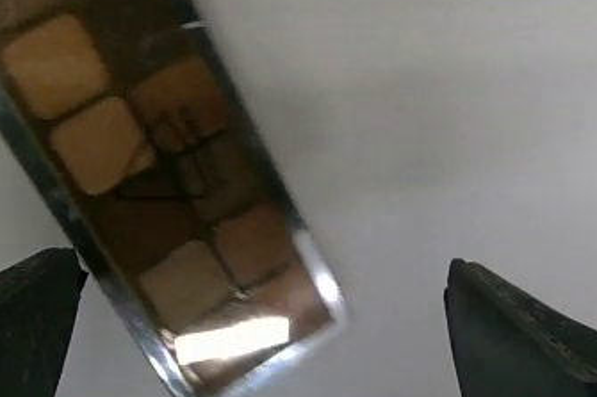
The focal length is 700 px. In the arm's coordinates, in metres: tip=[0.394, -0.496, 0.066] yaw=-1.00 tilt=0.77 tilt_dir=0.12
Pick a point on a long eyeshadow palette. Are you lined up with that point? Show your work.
Long eyeshadow palette: pixel (54, 0)
Spot straight below the gripper: (213, 235)
Gap right in the picture ≈ -0.035 m
Gap up in the picture ≈ 0.057 m
Picture right, in the arm's axes = (cos(yaw), sin(yaw)) = (cos(-1.00), sin(-1.00)) = (0.540, -0.841)
Picture up, in the arm's axes = (-sin(yaw), cos(yaw)) = (0.841, 0.540)
Move = gap right × picture right + gap up × picture up = -0.035 × (0.540, -0.841) + 0.057 × (0.841, 0.540) = (0.029, 0.060) m
Goal = tip + move = (0.394, -0.496) + (0.029, 0.060) = (0.423, -0.436) m
Length of the move = √(0.029² + 0.060²) = 0.067 m
Lined up (within 0.02 m)? 0.067 ≥ 0.02, so no
